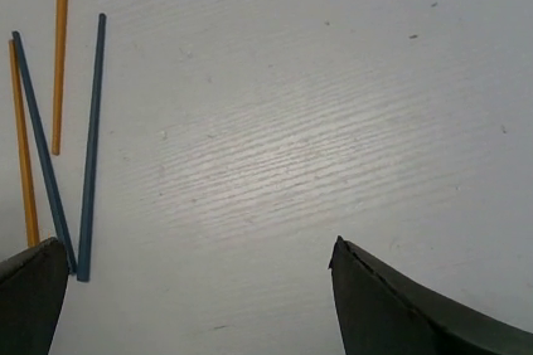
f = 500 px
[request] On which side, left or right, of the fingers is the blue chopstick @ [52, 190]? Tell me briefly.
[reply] Going by the photo, left.
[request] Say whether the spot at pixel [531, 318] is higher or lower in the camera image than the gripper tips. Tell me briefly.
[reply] In the camera image, the spot at pixel [531, 318] appears lower than the gripper tips.
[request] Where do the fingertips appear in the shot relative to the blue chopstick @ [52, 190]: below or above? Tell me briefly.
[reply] In the shot, the fingertips are below the blue chopstick @ [52, 190].
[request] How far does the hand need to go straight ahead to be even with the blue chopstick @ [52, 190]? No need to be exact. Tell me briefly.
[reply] Around 14cm forward.
